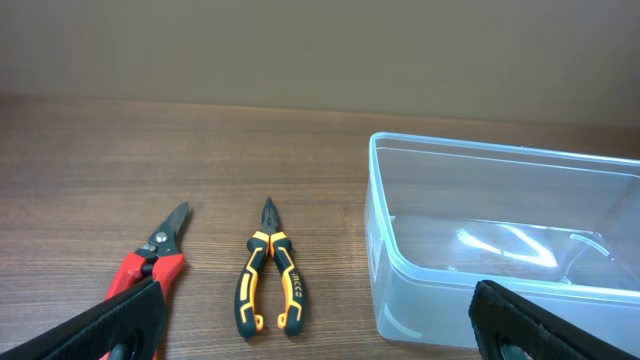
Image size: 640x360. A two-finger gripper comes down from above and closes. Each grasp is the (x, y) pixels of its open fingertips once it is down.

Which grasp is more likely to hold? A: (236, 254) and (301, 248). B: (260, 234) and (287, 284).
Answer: A

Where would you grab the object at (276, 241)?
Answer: [[235, 257], [302, 253]]

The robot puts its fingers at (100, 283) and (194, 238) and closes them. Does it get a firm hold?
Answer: Yes

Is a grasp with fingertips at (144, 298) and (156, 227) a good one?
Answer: No

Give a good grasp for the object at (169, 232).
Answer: [[143, 239], [196, 250]]

